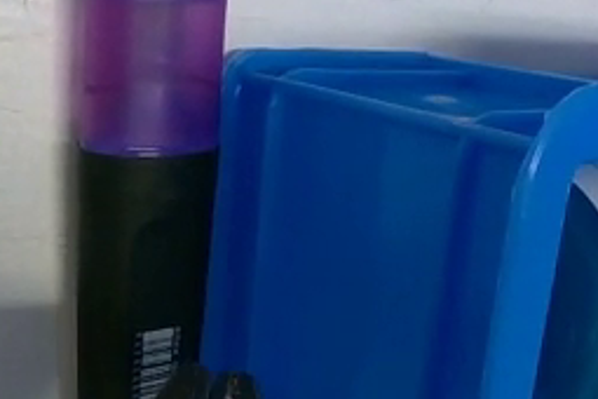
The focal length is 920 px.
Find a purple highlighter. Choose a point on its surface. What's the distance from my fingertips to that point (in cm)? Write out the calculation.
Where the fingertips would meet: pixel (214, 389), depth ~ 14.9 cm
Purple highlighter: pixel (148, 31), depth ~ 15.9 cm
Ahead = object depth - fingertip depth = 15.9 - 14.9 = 1.0 cm
Right of the fingertips ~ -1.2 cm
Down from the fingertips ~ -6.1 cm
Straight-line distance = sqrt(ahead**2 + right**2 + down**2) = sqrt(1.0**2 + (-1.2)**2 + (-6.1)**2) = 6.3 cm
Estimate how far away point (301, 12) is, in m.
0.190
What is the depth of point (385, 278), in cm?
14.9
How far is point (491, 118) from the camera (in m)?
0.132
